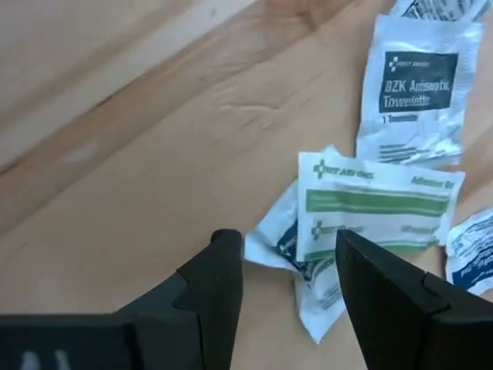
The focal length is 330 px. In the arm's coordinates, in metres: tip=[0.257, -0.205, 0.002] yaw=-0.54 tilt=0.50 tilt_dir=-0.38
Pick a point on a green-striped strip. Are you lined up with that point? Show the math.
Green-striped strip: at (325, 200)
Where the gripper would land: (292, 245)
Error right in the image ≈ 0.011 m
Error up in the image ≈ 0.013 m
Image right, in the arm's axes = (cos(yaw), sin(yaw)) = (cos(-0.54), sin(-0.54)) = (0.858, -0.514)
Image up, in the arm's axes = (-sin(yaw), cos(yaw)) = (0.514, 0.858)
Move = error right * image right + error up * image up = 0.011 * (0.858, -0.514) + 0.013 * (0.514, 0.858) = (0.016, 0.005) m
Target = tip + move = (0.257, -0.205) + (0.016, 0.005) = (0.273, -0.200) m
Length of the move = sqrt(0.016^2 + 0.005^2) = 0.017 m
Lined up (within 0.02 m)? 0.017 < 0.02, so yes
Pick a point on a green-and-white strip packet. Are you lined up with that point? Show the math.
Green-and-white strip packet: at (386, 200)
Where the gripper would land: (292, 245)
Error right in the image ≈ 0.038 m
Error up in the image ≈ 0.010 m
Image right, in the arm's axes = (cos(yaw), sin(yaw)) = (cos(-0.54), sin(-0.54)) = (0.858, -0.514)
Image up, in the arm's axes = (-sin(yaw), cos(yaw)) = (0.514, 0.858)
Move = error right * image right + error up * image up = 0.038 * (0.858, -0.514) + 0.010 * (0.514, 0.858) = (0.038, -0.011) m
Target = tip + move = (0.257, -0.205) + (0.038, -0.011) = (0.295, -0.216) m
Length of the move = sqrt(0.038^2 + (-0.011)^2) = 0.040 m
Lined up (within 0.02 m)? 0.040 >= 0.02, so no
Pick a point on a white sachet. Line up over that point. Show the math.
White sachet: at (482, 266)
Where the gripper would land: (292, 245)
Error right in the image ≈ 0.110 m
Error up in the image ≈ -0.036 m
Image right, in the arm's axes = (cos(yaw), sin(yaw)) = (cos(-0.54), sin(-0.54)) = (0.858, -0.514)
Image up, in the arm's axes = (-sin(yaw), cos(yaw)) = (0.514, 0.858)
Move = error right * image right + error up * image up = 0.110 * (0.858, -0.514) + (-0.036) * (0.514, 0.858) = (0.076, -0.087) m
Target = tip + move = (0.257, -0.205) + (0.076, -0.087) = (0.333, -0.292) m
Length of the move = sqrt(0.076^2 + (-0.087)^2) = 0.116 m
Lined up to begin with (within 0.02 m)? 0.116 >= 0.02, so no
